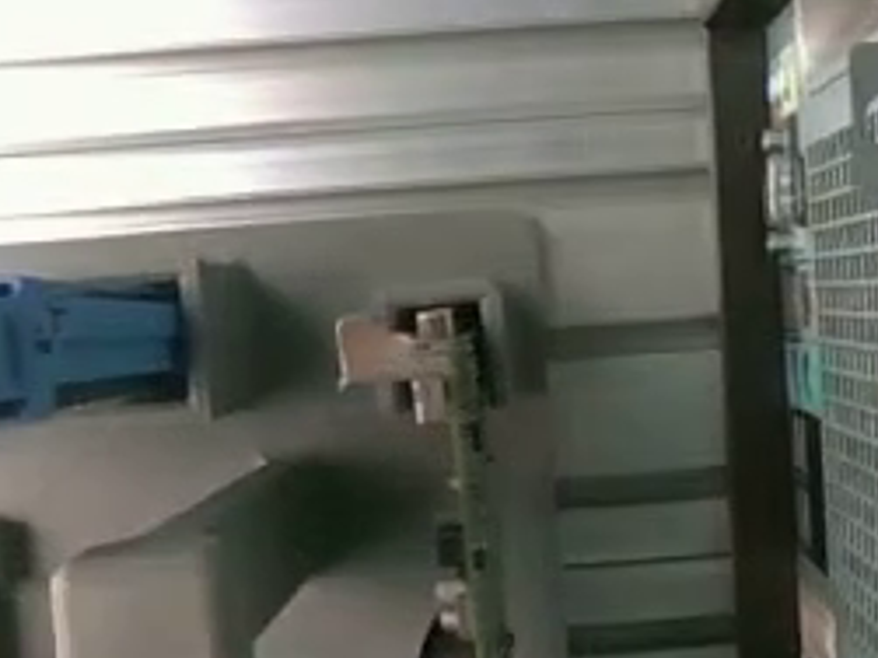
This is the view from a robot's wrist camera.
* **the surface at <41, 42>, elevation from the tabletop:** 0.0 inches
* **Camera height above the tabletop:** 14.0 inches
